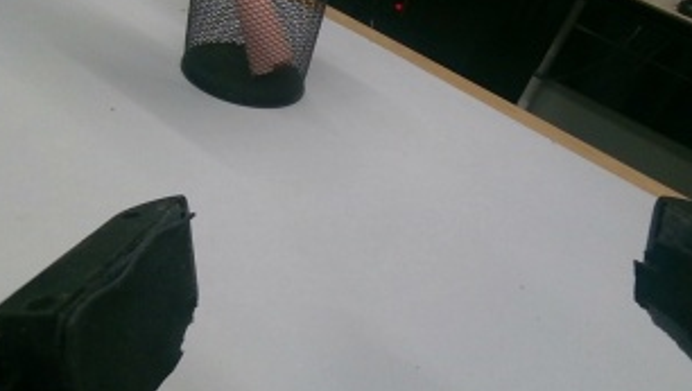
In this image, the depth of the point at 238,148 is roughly 10.7 inches.
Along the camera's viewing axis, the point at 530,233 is 11.4 inches out.
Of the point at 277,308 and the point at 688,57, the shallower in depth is the point at 277,308.
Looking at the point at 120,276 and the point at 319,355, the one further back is the point at 319,355.
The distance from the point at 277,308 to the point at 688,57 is 69.0 inches.
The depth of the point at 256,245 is 8.5 inches.
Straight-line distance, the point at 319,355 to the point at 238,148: 5.3 inches.
